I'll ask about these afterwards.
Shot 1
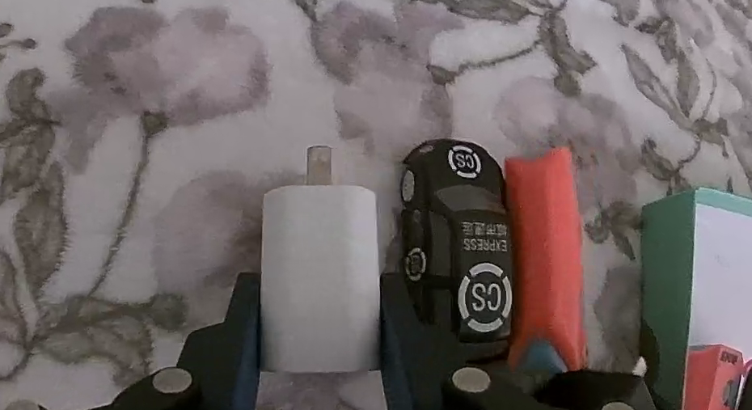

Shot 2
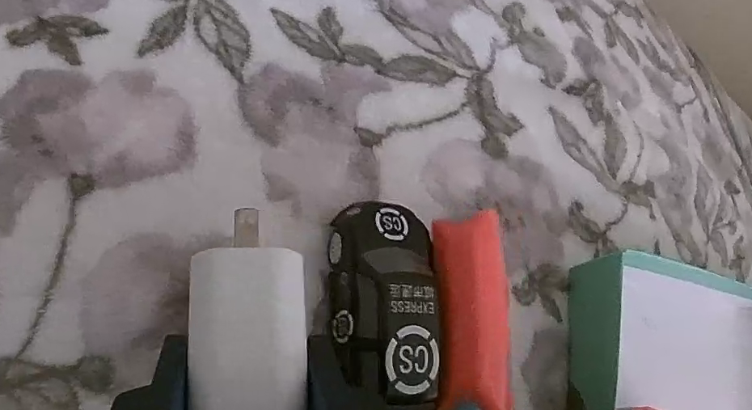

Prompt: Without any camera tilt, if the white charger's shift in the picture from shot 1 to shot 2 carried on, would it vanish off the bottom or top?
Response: bottom

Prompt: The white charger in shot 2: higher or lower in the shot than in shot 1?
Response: lower

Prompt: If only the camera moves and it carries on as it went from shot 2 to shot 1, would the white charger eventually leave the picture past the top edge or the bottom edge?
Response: the top edge

